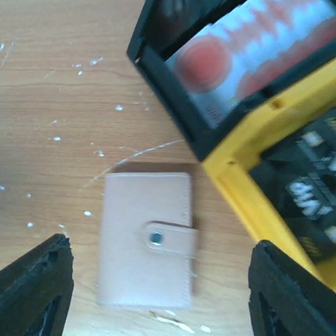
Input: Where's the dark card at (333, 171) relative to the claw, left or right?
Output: right
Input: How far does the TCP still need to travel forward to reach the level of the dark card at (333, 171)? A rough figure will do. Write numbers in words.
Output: one hundred twenty-nine millimetres
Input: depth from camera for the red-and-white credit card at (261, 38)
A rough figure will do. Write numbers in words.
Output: two hundred sixty-four millimetres
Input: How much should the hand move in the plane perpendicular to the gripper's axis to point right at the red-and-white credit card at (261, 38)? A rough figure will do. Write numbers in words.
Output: right by eighty-four millimetres, up by thirty-three millimetres
